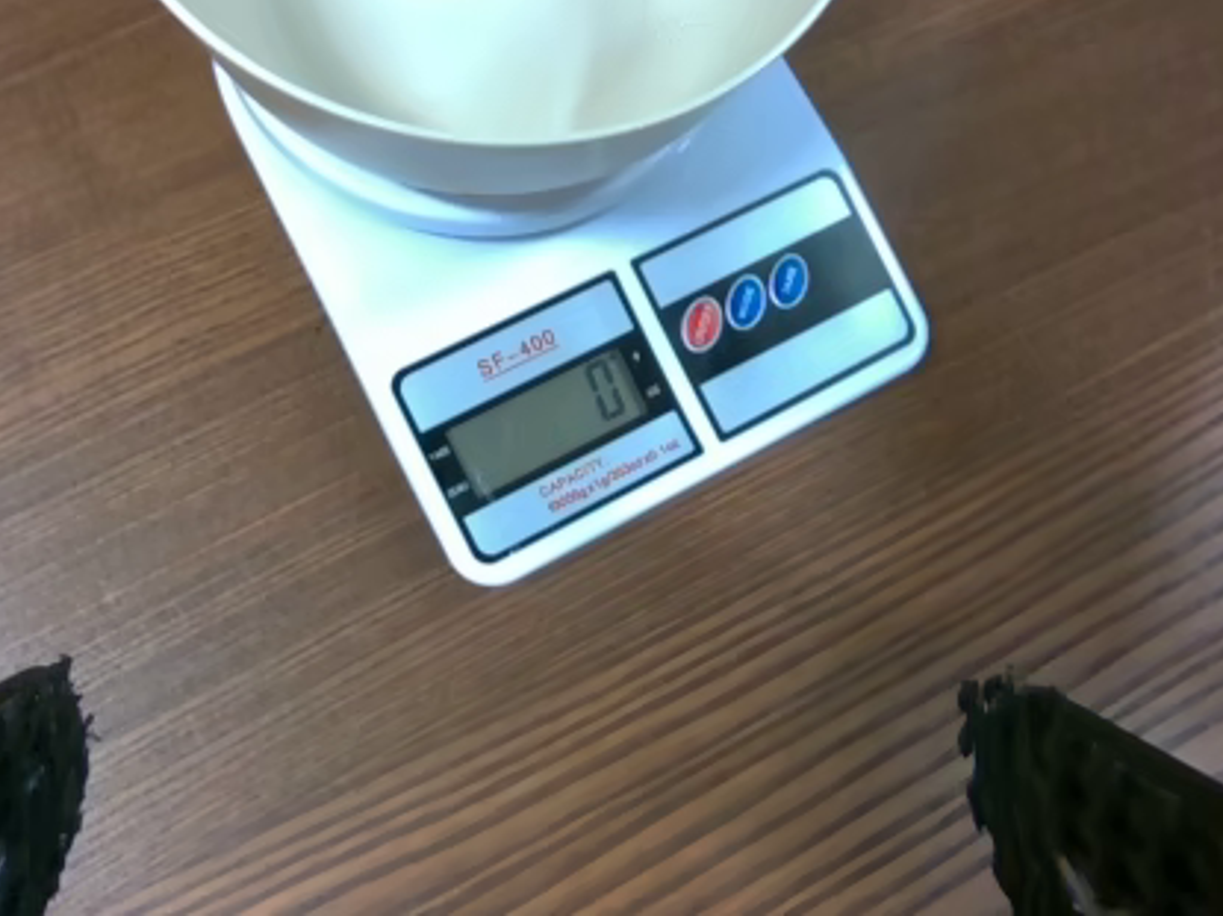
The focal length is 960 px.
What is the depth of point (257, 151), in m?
0.26
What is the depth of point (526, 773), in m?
0.25
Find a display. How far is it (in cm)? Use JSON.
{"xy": [579, 404], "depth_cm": 25.5}
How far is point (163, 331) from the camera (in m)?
0.27
